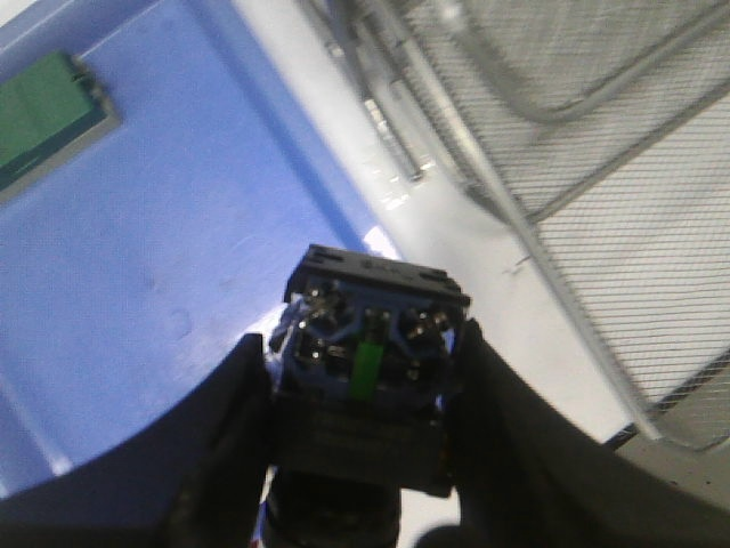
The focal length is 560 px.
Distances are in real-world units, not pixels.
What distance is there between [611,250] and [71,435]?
0.34 meters

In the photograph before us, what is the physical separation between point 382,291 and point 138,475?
0.176 ft

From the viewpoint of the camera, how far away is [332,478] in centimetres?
11.3

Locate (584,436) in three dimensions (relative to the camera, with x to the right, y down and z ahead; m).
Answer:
(0.033, 0.028, 0.084)

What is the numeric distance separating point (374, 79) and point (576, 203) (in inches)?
5.65

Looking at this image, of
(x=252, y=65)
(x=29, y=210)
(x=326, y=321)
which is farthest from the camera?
(x=29, y=210)

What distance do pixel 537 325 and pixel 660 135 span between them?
13.5 centimetres

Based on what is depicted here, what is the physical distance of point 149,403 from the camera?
0.34 metres

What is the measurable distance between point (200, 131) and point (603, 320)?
10.58 inches

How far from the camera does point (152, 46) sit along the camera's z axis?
13.66 inches

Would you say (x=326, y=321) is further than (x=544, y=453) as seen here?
Yes

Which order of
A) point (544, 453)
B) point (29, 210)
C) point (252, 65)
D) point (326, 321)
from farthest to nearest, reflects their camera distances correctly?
point (29, 210), point (252, 65), point (326, 321), point (544, 453)

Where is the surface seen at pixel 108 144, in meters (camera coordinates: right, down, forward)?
(-0.158, -0.064, 0.346)

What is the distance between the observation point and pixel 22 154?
12.45 inches

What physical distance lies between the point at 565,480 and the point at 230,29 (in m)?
0.32

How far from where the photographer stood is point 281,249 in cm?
33.8

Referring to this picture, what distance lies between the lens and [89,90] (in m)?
0.34

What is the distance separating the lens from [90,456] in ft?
1.10

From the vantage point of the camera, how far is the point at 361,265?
11.7 cm

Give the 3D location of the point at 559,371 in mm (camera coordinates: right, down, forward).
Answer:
(116, 73, 336)

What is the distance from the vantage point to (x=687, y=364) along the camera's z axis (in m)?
0.33

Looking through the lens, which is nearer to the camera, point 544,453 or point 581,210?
point 544,453

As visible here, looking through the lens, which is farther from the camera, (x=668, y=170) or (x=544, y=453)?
(x=668, y=170)
